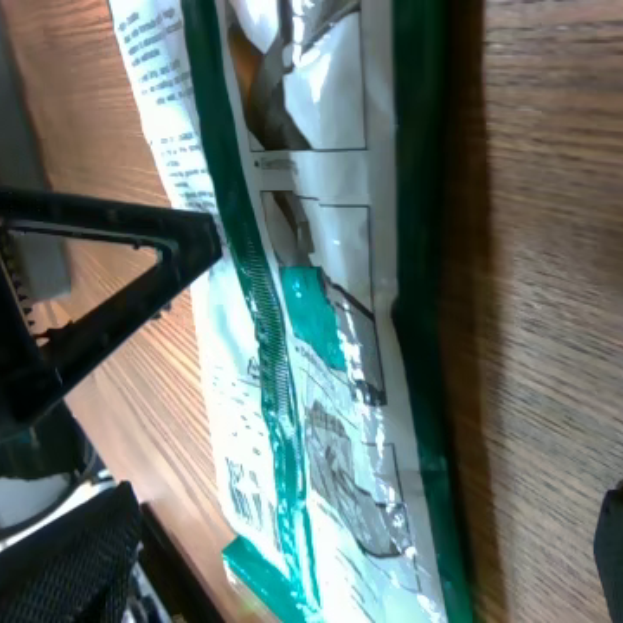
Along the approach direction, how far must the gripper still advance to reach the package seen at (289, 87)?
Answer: 0.041 meters
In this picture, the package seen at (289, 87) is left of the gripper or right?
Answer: left
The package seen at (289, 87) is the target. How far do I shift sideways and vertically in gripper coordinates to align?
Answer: left 0.015 meters, then up 0.065 meters
